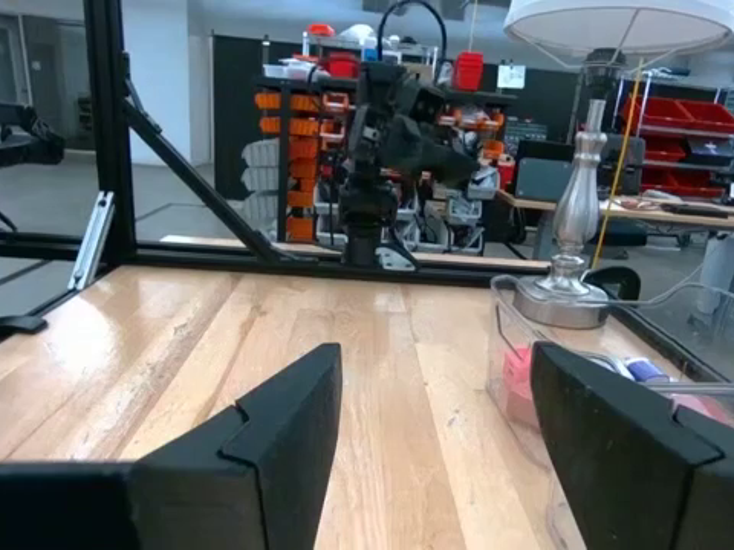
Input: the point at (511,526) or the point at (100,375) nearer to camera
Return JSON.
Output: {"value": "point at (511,526)"}
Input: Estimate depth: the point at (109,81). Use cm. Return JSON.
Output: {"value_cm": 65.6}
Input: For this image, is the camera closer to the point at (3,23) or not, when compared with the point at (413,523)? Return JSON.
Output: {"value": false}
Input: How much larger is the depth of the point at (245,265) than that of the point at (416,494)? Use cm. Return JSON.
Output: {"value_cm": 40.9}
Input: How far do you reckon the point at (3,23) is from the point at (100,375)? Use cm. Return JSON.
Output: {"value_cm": 585.9}
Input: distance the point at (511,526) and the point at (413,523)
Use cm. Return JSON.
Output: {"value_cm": 6.5}
